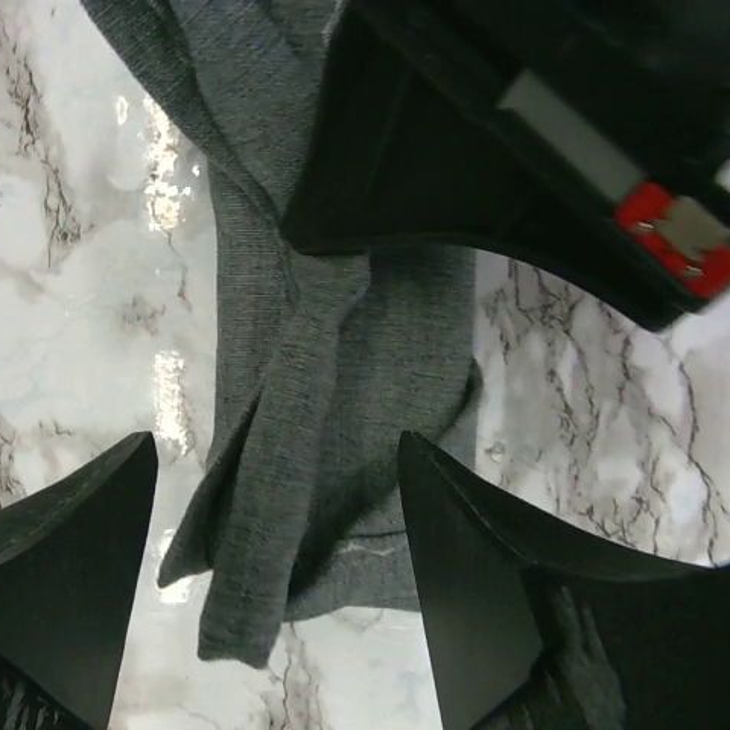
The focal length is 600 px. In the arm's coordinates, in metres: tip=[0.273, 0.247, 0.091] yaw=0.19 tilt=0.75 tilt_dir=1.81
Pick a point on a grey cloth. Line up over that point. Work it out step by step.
Grey cloth: pixel (239, 84)
Spot straight below the gripper: (279, 433)
Error right in the picture ≈ -0.013 m
Error up in the picture ≈ 0.099 m
Picture right, in the arm's axes = (cos(yaw), sin(yaw)) = (cos(0.19), sin(0.19)) = (0.982, 0.189)
Picture up, in the arm's axes = (-sin(yaw), cos(yaw)) = (-0.189, 0.982)
Move = error right × picture right + error up × picture up = -0.013 × (0.982, 0.189) + 0.099 × (-0.189, 0.982) = (-0.031, 0.095) m
New position = tip + move = (0.273, 0.247) + (-0.031, 0.095) = (0.242, 0.342) m
Distance to move = √((-0.031)² + 0.095²) = 0.100 m
Lined up before the move (within 0.02 m)? 0.100 ≥ 0.02, so no
